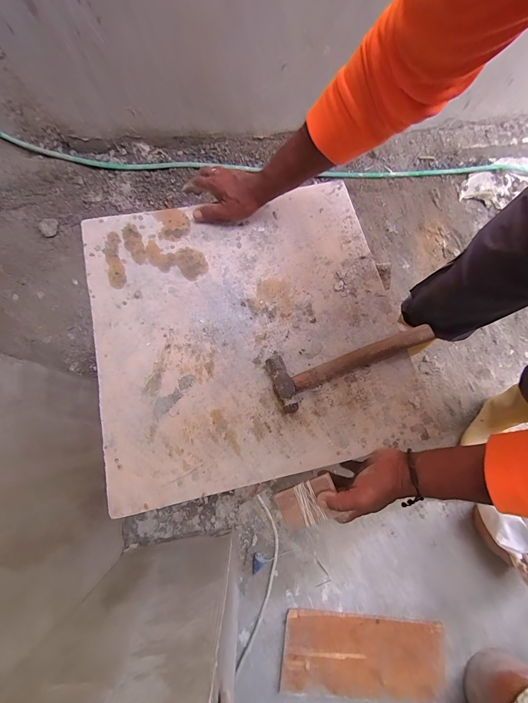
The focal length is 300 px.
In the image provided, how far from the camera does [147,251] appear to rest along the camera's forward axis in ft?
1.739

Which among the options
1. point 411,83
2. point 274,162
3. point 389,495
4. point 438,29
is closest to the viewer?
point 438,29

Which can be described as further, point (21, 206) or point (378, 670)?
point (21, 206)

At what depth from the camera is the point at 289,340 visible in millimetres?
498

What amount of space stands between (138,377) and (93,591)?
51.5 cm

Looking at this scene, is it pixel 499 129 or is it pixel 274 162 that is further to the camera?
pixel 499 129

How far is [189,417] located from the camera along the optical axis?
0.459 m

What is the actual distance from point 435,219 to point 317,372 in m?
1.153

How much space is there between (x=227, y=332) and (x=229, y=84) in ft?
3.257

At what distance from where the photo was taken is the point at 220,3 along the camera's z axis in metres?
0.777

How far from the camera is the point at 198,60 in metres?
0.870

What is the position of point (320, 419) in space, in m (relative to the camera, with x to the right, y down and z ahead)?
(0.088, 0.106, 0.465)

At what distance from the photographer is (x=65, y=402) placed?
2.095 feet

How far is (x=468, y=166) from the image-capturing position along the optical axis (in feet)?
4.224

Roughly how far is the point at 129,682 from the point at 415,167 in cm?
166.5

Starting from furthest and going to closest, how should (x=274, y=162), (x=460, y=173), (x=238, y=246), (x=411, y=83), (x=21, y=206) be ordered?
(x=460, y=173) > (x=21, y=206) > (x=238, y=246) > (x=274, y=162) > (x=411, y=83)

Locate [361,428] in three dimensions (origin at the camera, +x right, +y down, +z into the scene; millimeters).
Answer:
(150, 118, 461)

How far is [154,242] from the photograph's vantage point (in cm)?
53.5

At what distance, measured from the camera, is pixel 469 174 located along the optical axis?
4.223ft

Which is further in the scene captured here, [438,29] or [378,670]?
[378,670]

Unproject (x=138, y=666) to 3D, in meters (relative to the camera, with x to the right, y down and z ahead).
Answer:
(-0.172, 0.432, 0.410)

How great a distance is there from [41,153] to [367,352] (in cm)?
143.7

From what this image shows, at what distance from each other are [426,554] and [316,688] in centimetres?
49.0
